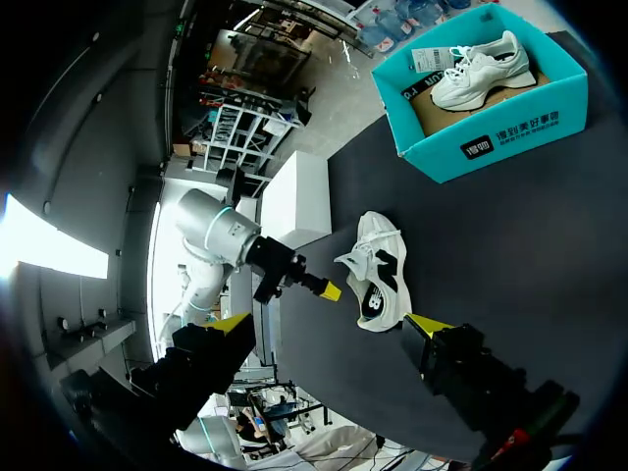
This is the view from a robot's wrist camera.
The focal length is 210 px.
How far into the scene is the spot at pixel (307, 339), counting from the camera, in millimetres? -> 775 mm.
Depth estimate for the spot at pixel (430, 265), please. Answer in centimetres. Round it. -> 40 cm.
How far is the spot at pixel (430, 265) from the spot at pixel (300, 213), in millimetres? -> 414 mm.
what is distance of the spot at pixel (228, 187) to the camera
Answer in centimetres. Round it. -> 398 cm.
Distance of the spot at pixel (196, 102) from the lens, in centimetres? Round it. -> 217 cm.
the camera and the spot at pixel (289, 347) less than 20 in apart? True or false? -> False.
